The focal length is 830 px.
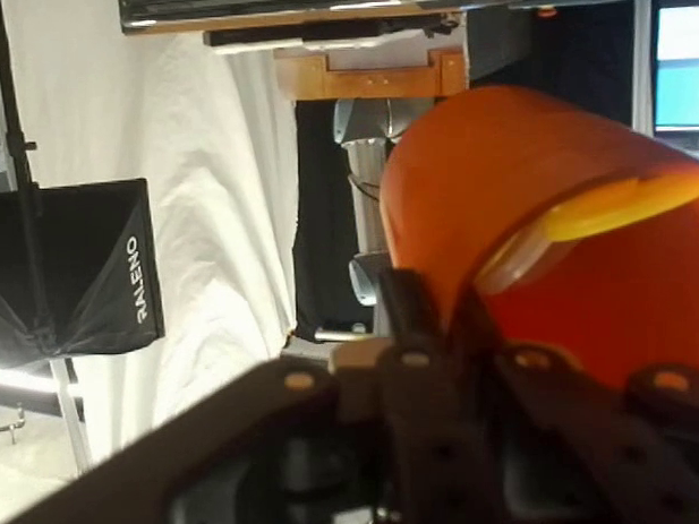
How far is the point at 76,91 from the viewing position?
1846 mm

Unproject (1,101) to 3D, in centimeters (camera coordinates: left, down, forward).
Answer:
(54.9, -25.4, 125.9)

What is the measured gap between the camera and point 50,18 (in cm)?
173.8

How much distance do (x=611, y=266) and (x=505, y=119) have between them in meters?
0.050

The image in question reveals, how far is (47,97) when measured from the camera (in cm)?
177.1

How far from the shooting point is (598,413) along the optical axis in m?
0.110

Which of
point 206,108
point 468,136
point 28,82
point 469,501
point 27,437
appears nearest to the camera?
point 469,501

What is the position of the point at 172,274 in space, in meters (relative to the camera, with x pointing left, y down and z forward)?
(0.486, 0.034, 2.249)

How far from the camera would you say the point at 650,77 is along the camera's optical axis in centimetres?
236.8

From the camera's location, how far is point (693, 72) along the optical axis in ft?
14.501

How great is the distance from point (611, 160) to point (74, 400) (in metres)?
1.886

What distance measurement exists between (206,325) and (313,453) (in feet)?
7.637

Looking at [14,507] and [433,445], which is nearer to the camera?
[433,445]

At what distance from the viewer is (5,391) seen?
514.0 centimetres

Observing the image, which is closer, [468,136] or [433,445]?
[433,445]

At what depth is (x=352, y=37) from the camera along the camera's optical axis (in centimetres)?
145.6

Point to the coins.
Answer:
(624,207)

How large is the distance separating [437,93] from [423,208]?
168.3 cm
